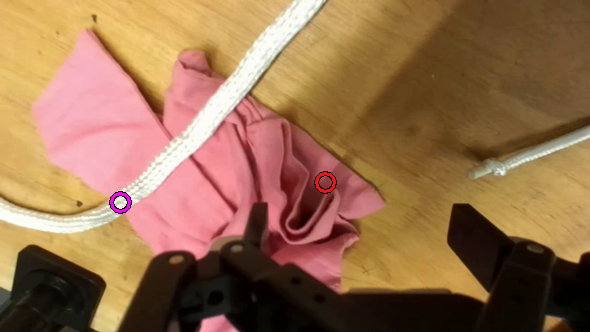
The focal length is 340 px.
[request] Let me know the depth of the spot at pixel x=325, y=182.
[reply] 218 mm
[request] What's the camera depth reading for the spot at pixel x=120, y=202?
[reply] 238 mm
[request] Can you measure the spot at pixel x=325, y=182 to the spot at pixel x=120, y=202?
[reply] 145 mm
